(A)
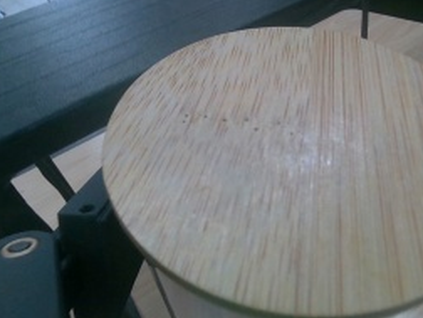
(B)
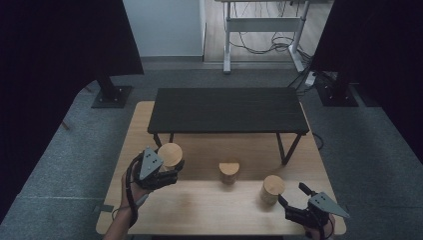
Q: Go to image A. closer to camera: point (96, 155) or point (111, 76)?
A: point (111, 76)
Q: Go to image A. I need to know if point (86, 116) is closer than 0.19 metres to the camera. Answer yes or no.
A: yes
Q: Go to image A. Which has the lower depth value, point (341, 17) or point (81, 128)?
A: point (81, 128)
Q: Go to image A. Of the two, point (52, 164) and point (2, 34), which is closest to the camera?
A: point (2, 34)
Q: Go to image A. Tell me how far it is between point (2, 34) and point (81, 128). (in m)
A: 0.147
